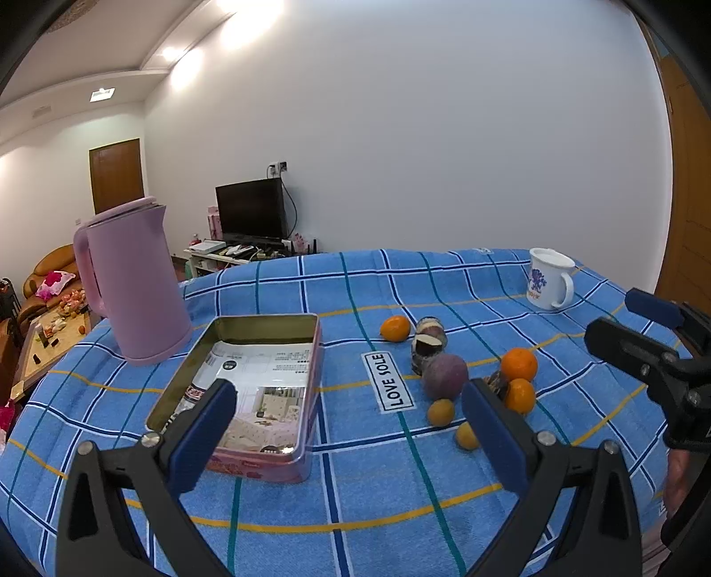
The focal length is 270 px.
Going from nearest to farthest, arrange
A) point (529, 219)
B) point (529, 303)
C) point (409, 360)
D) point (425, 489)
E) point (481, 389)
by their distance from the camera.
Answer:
point (481, 389) → point (425, 489) → point (409, 360) → point (529, 303) → point (529, 219)

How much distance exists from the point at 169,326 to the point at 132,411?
141mm

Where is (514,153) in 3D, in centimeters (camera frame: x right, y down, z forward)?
(81.2, -73.7, 99.7)

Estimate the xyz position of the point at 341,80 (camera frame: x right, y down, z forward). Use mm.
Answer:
(-40, -1362, 1236)

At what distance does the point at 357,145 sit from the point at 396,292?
130.5 centimetres

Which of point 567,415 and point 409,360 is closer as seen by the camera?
point 567,415

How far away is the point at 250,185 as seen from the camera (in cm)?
175.7

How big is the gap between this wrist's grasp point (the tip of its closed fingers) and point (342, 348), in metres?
0.222

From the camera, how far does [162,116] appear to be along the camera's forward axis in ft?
7.341

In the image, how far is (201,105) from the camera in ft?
6.075

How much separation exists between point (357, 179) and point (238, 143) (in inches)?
46.26

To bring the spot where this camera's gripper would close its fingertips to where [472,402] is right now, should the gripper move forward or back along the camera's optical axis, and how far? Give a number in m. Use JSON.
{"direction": "back", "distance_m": 0.033}

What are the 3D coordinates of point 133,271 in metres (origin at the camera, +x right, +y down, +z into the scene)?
(-0.280, -0.042, 0.272)

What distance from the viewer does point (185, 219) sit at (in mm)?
2667

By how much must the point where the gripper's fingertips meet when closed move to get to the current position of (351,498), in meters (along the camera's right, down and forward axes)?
(0.002, 0.118, 0.043)

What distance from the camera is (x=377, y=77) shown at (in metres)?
1.140

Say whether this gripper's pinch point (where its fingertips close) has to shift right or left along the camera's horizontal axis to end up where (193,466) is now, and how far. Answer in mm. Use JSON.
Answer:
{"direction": "left", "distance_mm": 50}

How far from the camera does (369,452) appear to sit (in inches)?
8.40

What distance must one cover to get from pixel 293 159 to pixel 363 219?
675 millimetres

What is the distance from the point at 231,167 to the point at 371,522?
8.119 feet

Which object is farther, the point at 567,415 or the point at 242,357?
the point at 242,357

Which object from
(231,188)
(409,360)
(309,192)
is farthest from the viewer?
(231,188)

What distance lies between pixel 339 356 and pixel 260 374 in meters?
0.100

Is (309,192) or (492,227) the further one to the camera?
(309,192)

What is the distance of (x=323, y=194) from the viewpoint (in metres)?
1.661

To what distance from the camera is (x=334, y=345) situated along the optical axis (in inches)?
14.05

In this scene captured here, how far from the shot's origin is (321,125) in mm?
1444
